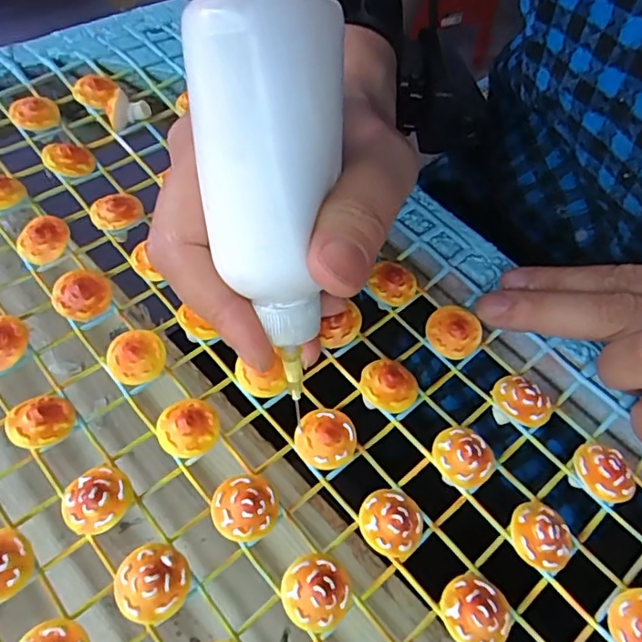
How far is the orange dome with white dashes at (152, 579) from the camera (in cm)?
15.2
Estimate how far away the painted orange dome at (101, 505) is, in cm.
16.4
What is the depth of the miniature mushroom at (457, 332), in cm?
20.4
